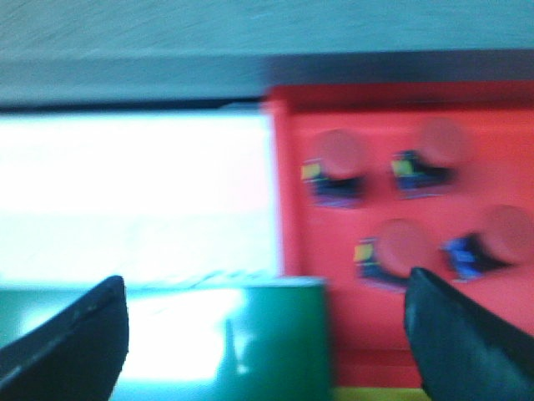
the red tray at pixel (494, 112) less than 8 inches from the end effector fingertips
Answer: Nope.
